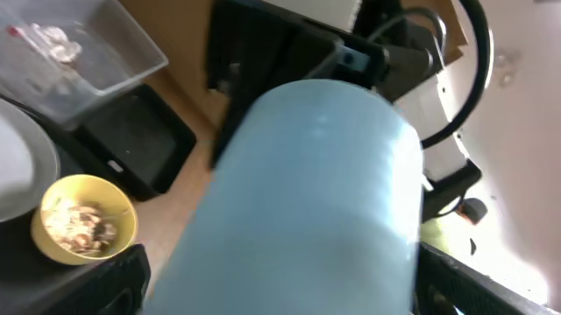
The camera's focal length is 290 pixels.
What distance is the yellow bowl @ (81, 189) from the robot's fingertips? 40.9 cm
